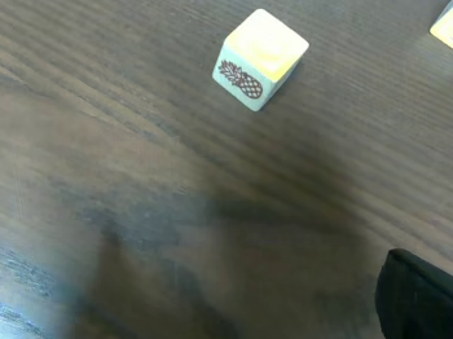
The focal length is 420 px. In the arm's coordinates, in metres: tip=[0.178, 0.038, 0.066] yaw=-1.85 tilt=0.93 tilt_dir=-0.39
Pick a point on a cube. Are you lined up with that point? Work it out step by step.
Cube: pixel (263, 49)
Spot straight below the gripper: (150, 296)
Gap right in the picture ≈ 0.042 m
Gap up in the picture ≈ 0.099 m
Picture right, in the arm's axes = (cos(yaw), sin(yaw)) = (cos(-1.85), sin(-1.85)) = (-0.276, -0.961)
Picture up, in the arm's axes = (-sin(yaw), cos(yaw)) = (0.961, -0.276)
Move = gap right · picture right + gap up · picture up = 0.042 · (-0.276, -0.961) + 0.099 · (0.961, -0.276) = (0.084, -0.068) m
Goal = tip + move = (0.178, 0.038) + (0.084, -0.068) = (0.262, -0.030) m
Length of the move = √(0.084² + (-0.068)²) = 0.108 m
Lined up (within 0.02 m)? 0.108 ≥ 0.02, so no
